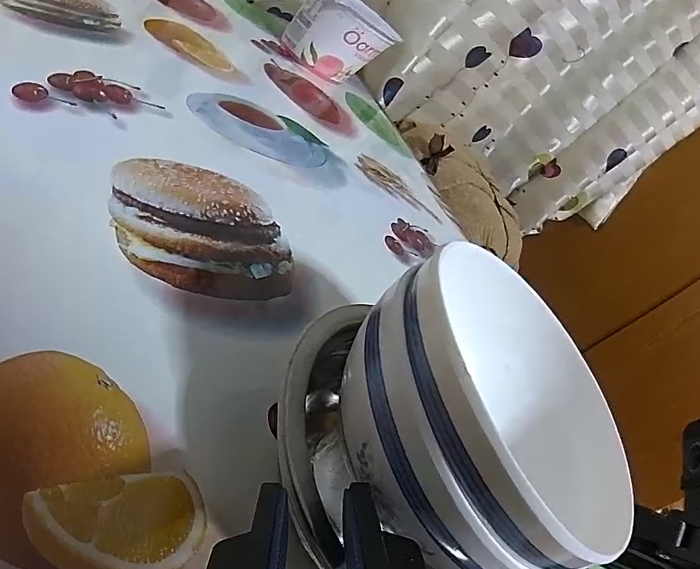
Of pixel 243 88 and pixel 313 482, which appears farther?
pixel 243 88

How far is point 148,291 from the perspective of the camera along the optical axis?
167mm

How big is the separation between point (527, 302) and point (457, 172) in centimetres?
58.5

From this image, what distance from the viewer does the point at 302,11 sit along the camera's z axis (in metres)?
0.454

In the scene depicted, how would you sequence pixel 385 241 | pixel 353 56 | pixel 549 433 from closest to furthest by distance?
1. pixel 549 433
2. pixel 385 241
3. pixel 353 56

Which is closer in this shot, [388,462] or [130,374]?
[388,462]

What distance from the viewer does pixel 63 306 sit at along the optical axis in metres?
0.138

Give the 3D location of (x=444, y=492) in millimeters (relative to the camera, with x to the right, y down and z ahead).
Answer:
(23, 48, 105)

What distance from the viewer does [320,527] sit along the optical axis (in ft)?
0.391

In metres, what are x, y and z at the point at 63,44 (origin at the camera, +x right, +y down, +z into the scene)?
(-0.160, -0.152, 0.223)

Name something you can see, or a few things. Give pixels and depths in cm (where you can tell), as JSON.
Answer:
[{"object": "yogurt cup", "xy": [344, 28], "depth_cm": 44.1}, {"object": "fruit-print tablecloth", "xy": [15, 289], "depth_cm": 12.8}, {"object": "striped curtain", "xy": [586, 9], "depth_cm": 68.8}, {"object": "shallow steel dish", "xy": [304, 400]}]

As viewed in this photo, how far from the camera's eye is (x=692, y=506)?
0.206 meters

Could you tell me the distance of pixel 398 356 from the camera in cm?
11.9

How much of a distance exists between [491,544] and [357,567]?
41mm

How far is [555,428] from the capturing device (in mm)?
168

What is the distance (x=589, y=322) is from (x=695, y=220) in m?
0.353

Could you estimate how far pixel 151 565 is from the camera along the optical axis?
0.108 meters

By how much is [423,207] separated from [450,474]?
344mm
